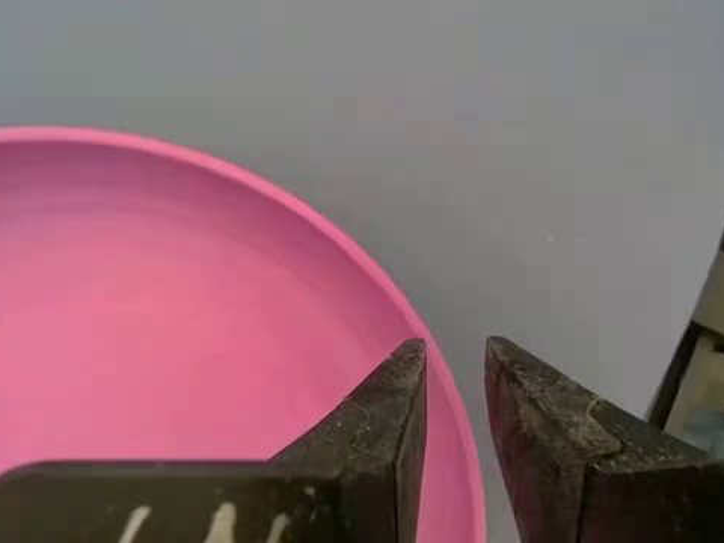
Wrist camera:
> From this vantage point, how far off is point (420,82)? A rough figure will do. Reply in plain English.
6 inches, roughly.
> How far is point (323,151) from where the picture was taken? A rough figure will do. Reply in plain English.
5 inches or so.
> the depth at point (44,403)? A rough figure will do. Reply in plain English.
About 6 inches.
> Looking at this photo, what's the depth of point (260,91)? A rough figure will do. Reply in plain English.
5 inches or so.
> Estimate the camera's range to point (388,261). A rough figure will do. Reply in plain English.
Estimated at 5 inches.
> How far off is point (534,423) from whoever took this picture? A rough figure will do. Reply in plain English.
3 inches or so.
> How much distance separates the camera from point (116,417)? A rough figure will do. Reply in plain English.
Close to 6 inches.
